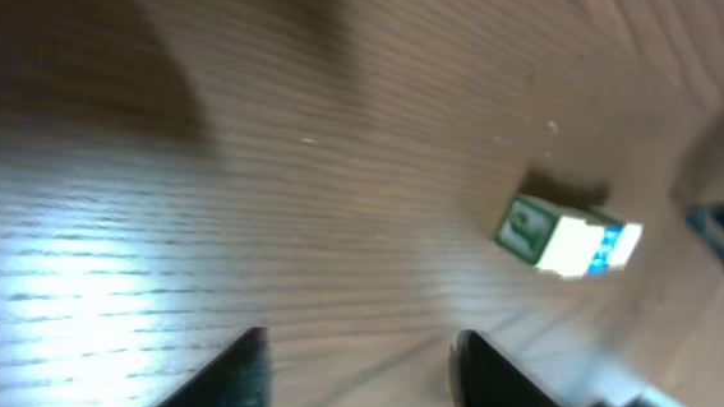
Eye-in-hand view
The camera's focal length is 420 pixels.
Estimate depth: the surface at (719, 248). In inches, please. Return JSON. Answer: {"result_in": 13.7}
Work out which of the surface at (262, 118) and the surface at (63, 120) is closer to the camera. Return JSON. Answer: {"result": "surface at (63, 120)"}
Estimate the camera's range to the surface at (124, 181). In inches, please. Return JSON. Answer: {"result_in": 4.4}
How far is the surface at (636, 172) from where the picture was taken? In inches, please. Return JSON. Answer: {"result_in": 12.4}
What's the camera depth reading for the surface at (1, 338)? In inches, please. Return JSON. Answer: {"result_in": 4.3}
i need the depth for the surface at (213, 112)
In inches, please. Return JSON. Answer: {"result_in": 4.6}
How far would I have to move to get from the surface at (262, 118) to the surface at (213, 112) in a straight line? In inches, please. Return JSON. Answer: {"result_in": 0.6}
